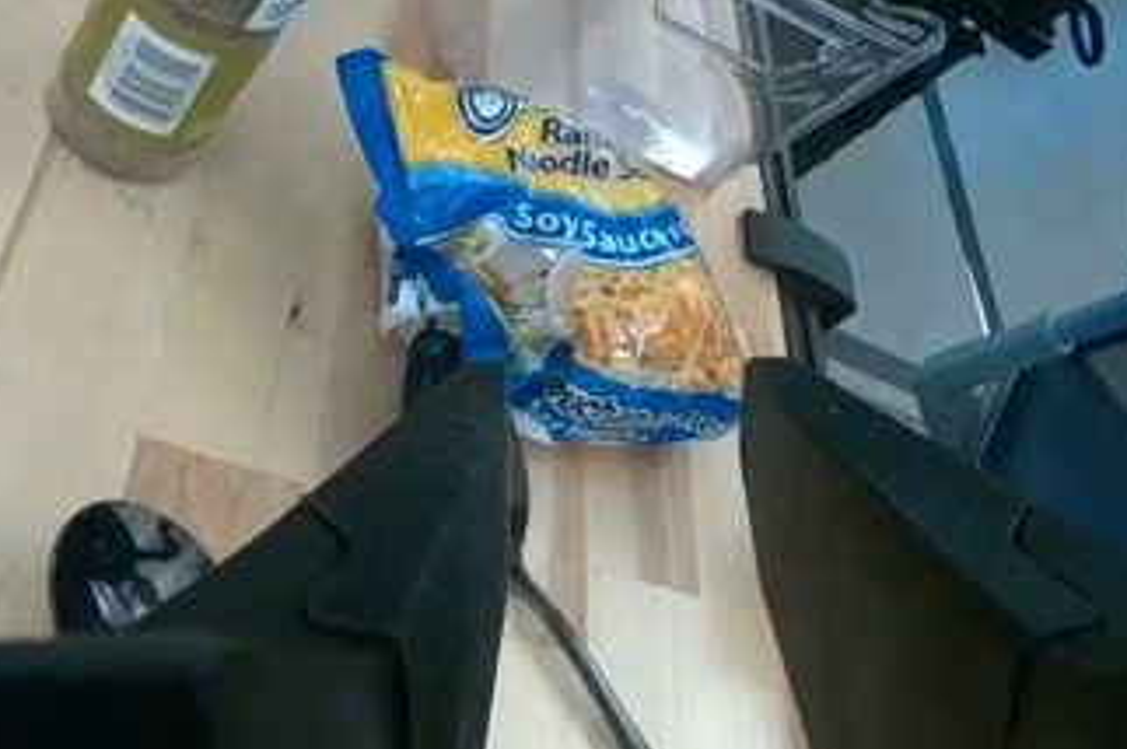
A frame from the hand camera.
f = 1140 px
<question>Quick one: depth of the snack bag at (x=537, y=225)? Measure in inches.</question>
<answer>Along the camera's viewing axis, the snack bag at (x=537, y=225) is 13.1in out.</answer>
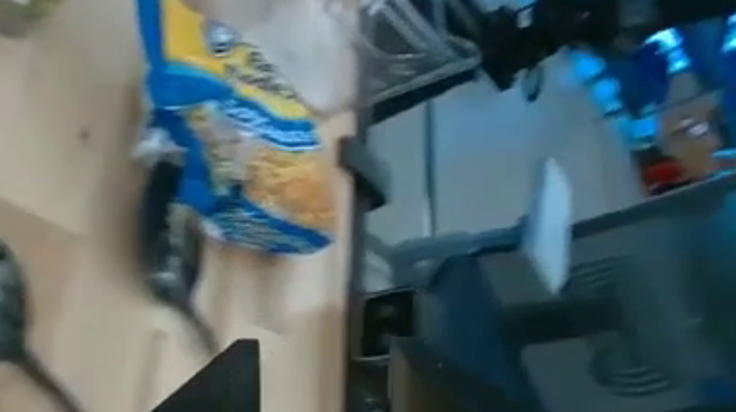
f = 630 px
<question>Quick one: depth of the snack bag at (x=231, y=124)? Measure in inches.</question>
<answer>Along the camera's viewing axis, the snack bag at (x=231, y=124) is 12.0in out.</answer>
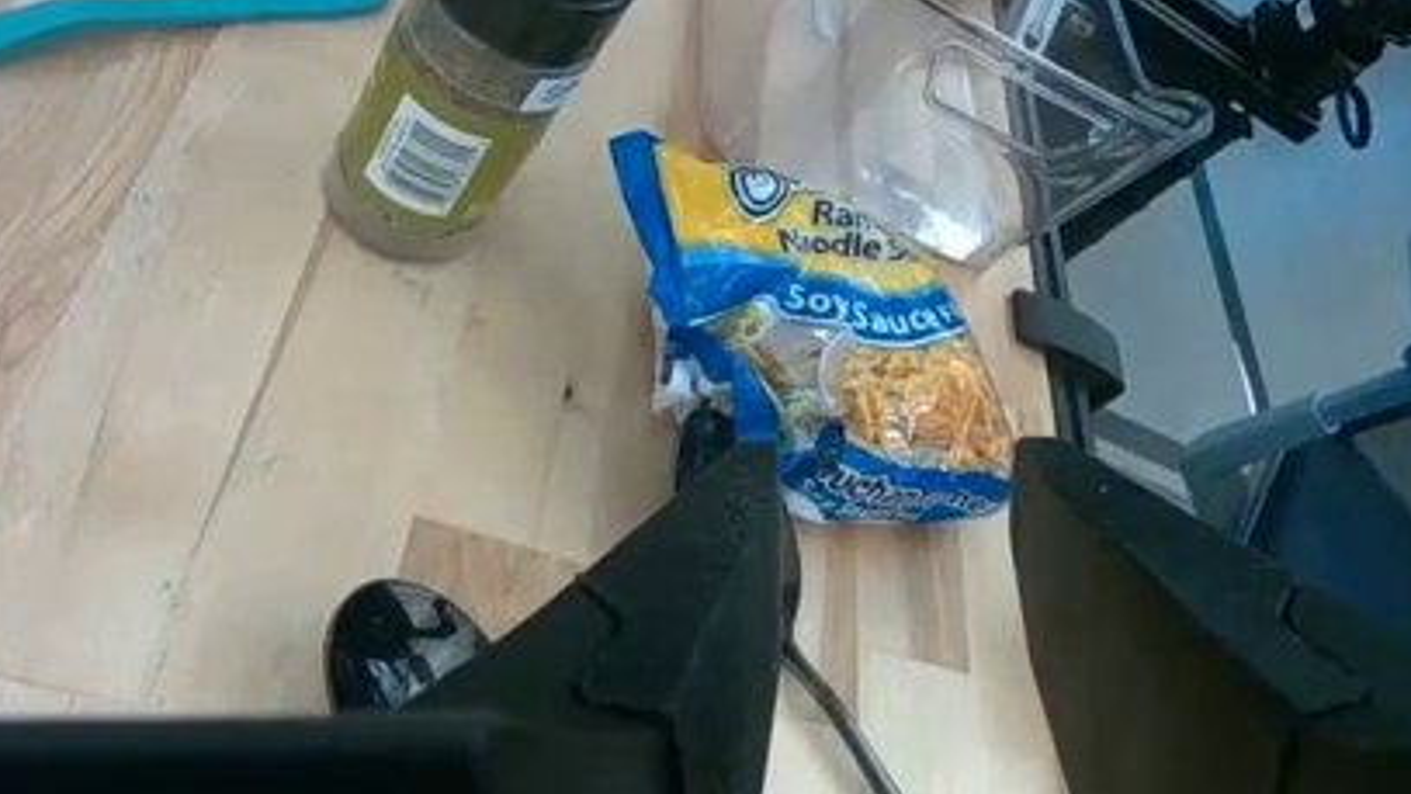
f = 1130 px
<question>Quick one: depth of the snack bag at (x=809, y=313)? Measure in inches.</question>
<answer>Along the camera's viewing axis, the snack bag at (x=809, y=313) is 13.1in out.</answer>
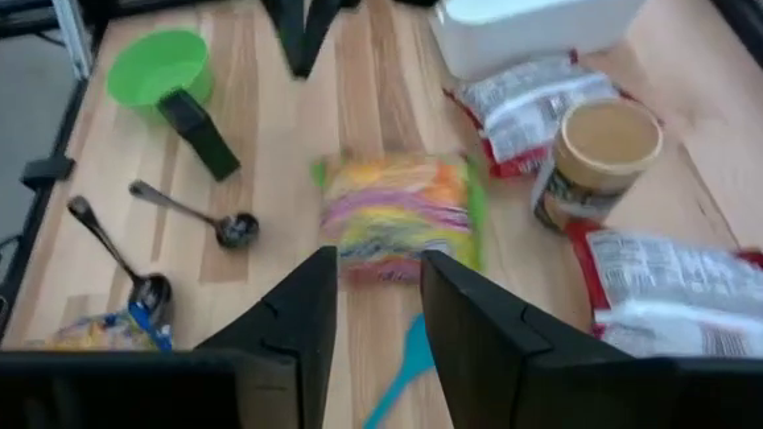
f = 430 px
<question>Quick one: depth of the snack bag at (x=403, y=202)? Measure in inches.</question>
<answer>Along the camera's viewing axis, the snack bag at (x=403, y=202) is 13.5in out.</answer>
